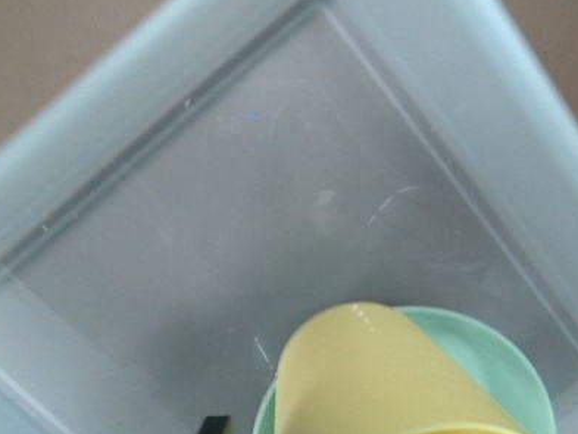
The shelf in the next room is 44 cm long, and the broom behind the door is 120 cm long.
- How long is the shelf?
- 44 cm
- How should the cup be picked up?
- Grip it gently around its sides and lift slowly so the dish under it isn't disturbed.
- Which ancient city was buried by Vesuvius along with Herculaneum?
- Pompeii was buried when Vesuvius erupted in 79 AD.
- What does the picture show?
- A yellow cup lies on its side in a mint-green bowl, inside a grey plastic bin.
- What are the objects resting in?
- A grey plastic bin
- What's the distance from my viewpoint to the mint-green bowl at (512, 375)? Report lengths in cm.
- Around 24.5 centimeters.
